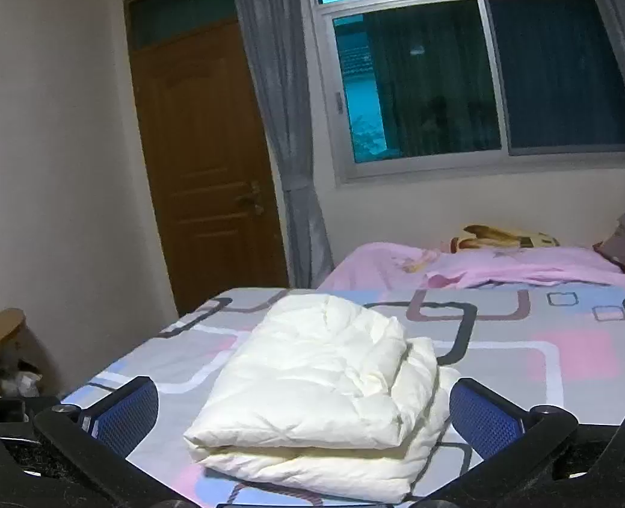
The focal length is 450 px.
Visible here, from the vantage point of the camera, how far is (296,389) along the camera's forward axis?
0.489 metres

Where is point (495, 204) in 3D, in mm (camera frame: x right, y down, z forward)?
(908, -250, 2103)

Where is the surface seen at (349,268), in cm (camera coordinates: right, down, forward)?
(13.2, 5.2, 159.2)

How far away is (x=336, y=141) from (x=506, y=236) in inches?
39.74

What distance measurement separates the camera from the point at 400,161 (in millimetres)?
2264

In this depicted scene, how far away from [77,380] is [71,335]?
0.245 metres

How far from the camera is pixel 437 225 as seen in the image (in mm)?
2219

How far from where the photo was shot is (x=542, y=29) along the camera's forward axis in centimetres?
185.7

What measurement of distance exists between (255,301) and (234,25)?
1.882m

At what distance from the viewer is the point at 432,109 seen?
85.61 inches

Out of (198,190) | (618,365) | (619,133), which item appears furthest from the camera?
(198,190)

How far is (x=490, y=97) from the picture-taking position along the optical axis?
2.052 metres

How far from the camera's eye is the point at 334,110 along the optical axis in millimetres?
2296

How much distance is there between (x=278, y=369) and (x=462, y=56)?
2064 mm

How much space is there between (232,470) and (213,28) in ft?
8.088

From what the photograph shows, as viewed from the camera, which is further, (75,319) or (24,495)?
(75,319)

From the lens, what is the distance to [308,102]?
223.5cm

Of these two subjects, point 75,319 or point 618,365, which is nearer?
point 618,365

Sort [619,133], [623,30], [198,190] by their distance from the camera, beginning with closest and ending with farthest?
[623,30] < [619,133] < [198,190]

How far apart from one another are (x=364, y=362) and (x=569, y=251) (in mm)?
925

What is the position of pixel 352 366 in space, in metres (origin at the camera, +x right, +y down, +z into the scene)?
(0.049, 0.137, 0.536)

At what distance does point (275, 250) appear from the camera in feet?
8.317

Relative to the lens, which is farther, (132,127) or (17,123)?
(132,127)
